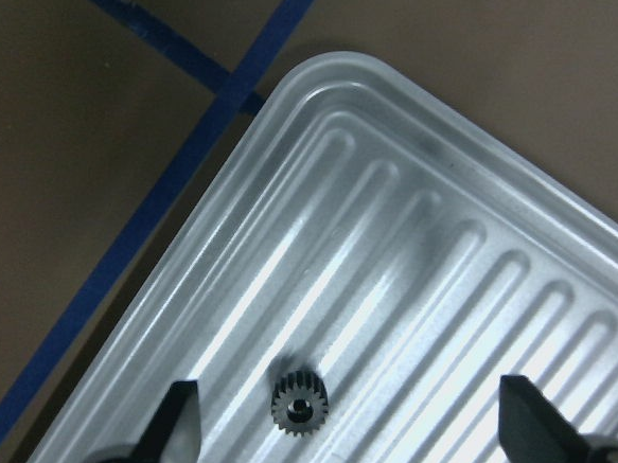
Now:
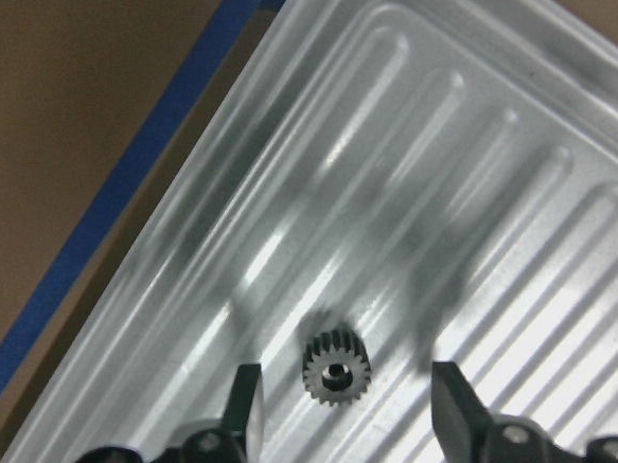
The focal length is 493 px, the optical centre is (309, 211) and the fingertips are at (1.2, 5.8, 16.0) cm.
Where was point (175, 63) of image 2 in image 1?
[170, 153]
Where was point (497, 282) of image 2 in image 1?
[431, 330]
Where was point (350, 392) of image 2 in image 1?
[311, 424]
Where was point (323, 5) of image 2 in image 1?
[290, 111]
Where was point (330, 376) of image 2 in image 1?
[294, 410]
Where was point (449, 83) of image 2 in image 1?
[387, 171]
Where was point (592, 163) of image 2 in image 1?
[501, 234]
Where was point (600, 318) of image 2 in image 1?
[515, 360]
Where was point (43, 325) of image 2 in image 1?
[51, 369]
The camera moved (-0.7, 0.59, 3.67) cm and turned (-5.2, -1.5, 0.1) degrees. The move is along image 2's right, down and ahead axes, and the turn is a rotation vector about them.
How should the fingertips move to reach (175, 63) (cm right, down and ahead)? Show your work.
Same point in image 1: (170, 153)
Lens distortion: small
Without the rotation = (170, 153) rotated by (5.2, 1.5, -0.1) degrees = (182, 108)
Disparity in y = 108 − 63 = 45 px
Pixels from centre = 108 − 211 = -103 px
Depth = (focal length × move down − pixels from centre × move ahead) / disparity = (493 × 0.59 − (-103) × 3.67) / 45 = (290.87 − (-378.01)) / 45 = 668.88 / 45 = 14.9 cm
Right of the camera = (x − centre x) × depth / focal length = (175 − 309) × 14.9 / 493 = -4.0 cm
Down from the camera = (y − centre y) × depth / focal length = (63 − 211) × 14.9 / 493 = -4.5 cm
From the fingertips = (right, down, depth) − fingertips = (-4.0, -4.5, 14.9) − (1.2, 5.8, 16.0) = (-5.2, -10.3, -1.1) cm
Between the fingers? no
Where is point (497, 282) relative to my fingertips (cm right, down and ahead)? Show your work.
Same point in image 1: (431, 330)
Lens distortion: small
Without the rotation = (431, 330) rotated by (5.2, 1.5, -0.1) degrees = (443, 284)
Disparity in x = 443 − 497 = -54 px
Pixels from centre = 443 − 309 = 134 px
Depth = (focal length × move right − pixels from centre × move ahead) / disparity = (493 × (-0.7) − 134 × 3.67) / (-54) = (-345.1 − 491.78) / (-54) = -836.88 / (-54) = 15.5 cm
Right of the camera = (x − centre x) × depth / focal length = (497 − 309) × 15.5 / 493 = 5.9 cm
Down from the camera = (y − centre y) × depth / focal length = (282 − 211) × 15.5 / 493 = 2.2 cm
From the fingertips = (right, down, depth) − fingertips = (5.9, 2.2, 15.5) − (1.2, 5.8, 16.0) = (4.7, -3.6, -0.5) cm
Between the fingers? no
